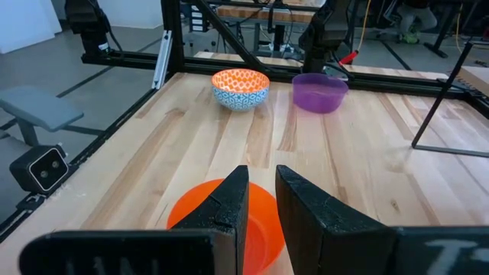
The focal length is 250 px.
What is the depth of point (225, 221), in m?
0.06
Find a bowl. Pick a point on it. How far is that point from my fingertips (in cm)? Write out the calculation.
Where the fingertips would meet: at (266, 181), depth ≈ 10.9 cm
Bowl: at (240, 84), depth ≈ 54.5 cm
Forward = object depth - fingertip depth = 54.5 - 10.9 = 43.6 cm
Right of the fingertips ≈ -1.5 cm
Down from the fingertips ≈ -13.6 cm
Straight-line distance = √(forward² + right² + down²) = √(43.6² + (-1.5)² + (-13.6)²) = 45.7 cm
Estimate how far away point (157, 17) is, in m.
3.71
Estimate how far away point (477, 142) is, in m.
0.45
